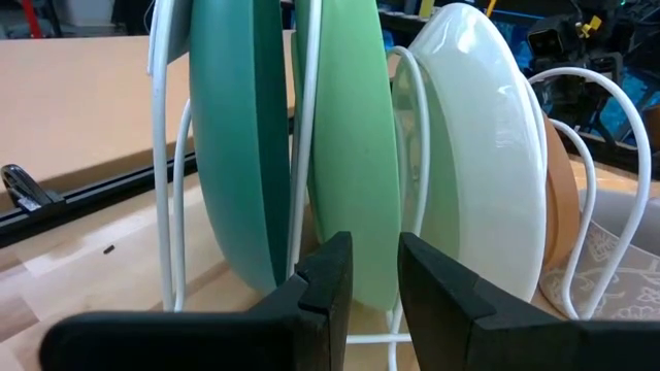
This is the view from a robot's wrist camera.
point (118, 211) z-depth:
33.7 centimeters
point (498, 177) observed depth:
16.0 centimeters
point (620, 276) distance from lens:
25.2 centimeters
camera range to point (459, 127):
16.8 centimeters
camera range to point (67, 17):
324.4 centimeters
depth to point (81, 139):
45.9 centimeters
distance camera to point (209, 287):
27.5 centimeters
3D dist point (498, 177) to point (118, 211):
34.8 centimeters
